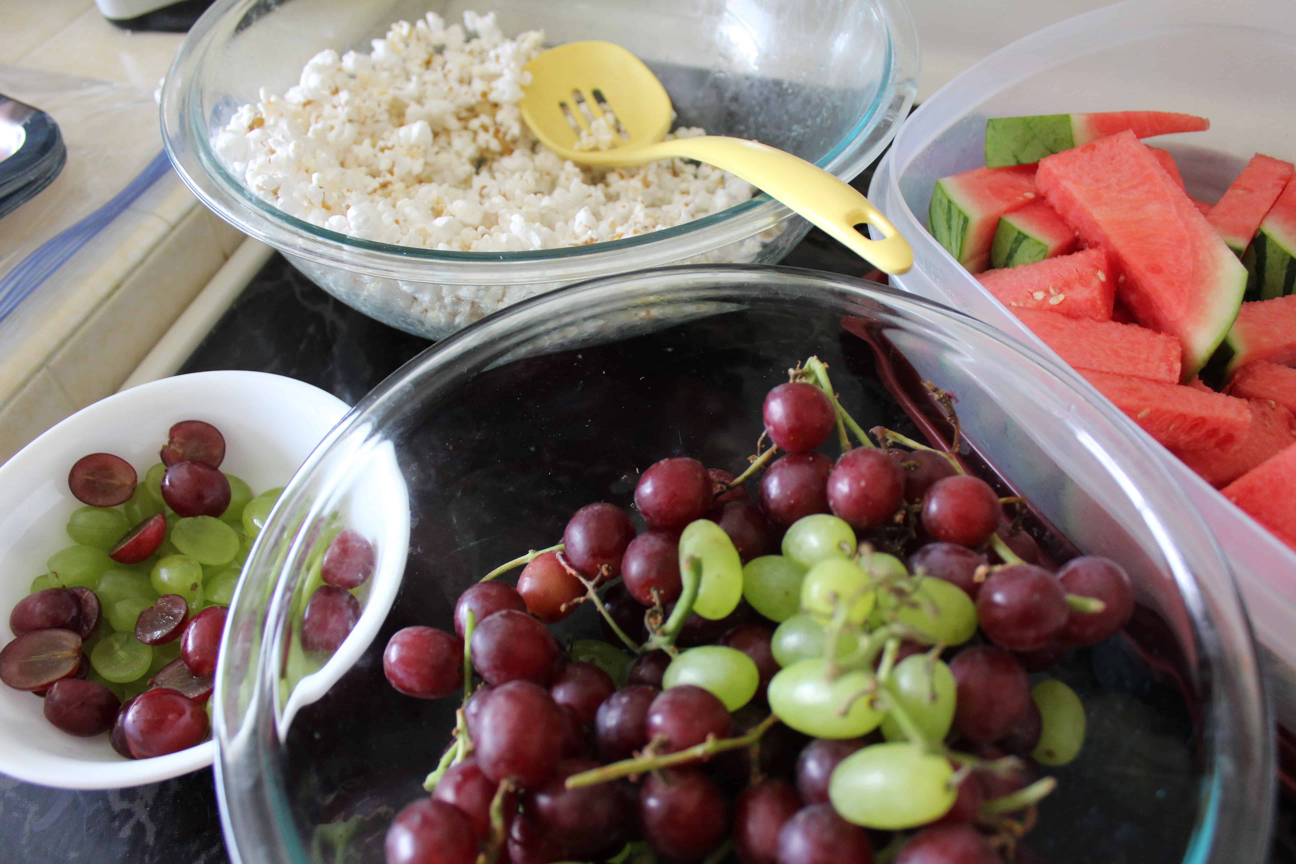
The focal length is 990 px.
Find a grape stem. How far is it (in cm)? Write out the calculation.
Location: (668, 758)
Opposite edges: (567, 784), (776, 722)
Apparent size = sqrt((776 - 567)^2 + (784 - 722)^2) = 218 px
Physical size: about 5.1 cm
Distance = focal length * physical size / apparent size = 990 * 5.1 / 218 = 23.2 cm
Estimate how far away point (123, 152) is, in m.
0.564
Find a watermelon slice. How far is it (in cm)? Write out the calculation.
Location: (1150, 241)
Opposite edges: (1077, 148), (1222, 337)
Apparent size = sqrt((1222 - 1077)^2 + (337 - 148)^2) = 238 px
Physical size: about 10.3 cm
Distance = focal length * physical size / apparent size = 990 * 10.3 / 238 = 42.8 cm
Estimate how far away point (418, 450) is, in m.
0.332
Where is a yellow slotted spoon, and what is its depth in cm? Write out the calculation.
Location: (647, 123)
Opposite edges: (526, 69), (911, 251)
Apparent size = sqrt((911 - 526)^2 + (251 - 69)^2) = 426 px
Physical size: about 22.8 cm
Distance = focal length * physical size / apparent size = 990 * 22.8 / 426 = 53.0 cm
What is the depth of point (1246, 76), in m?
0.511
